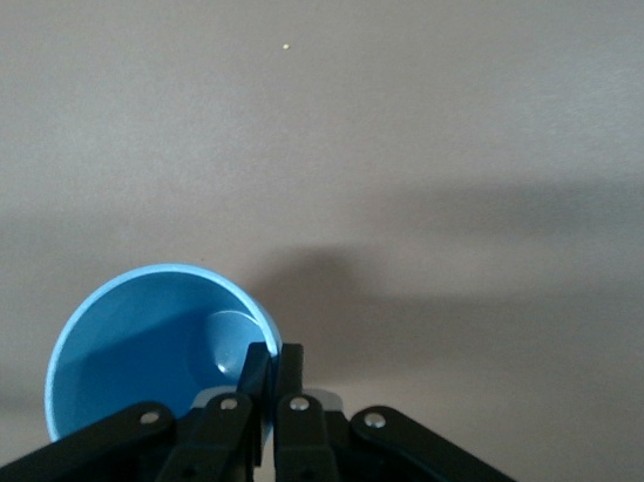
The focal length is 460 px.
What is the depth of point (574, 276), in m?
0.252
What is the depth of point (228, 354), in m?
0.235
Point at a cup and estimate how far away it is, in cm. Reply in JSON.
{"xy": [149, 348], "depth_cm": 19.1}
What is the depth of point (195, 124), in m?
0.267
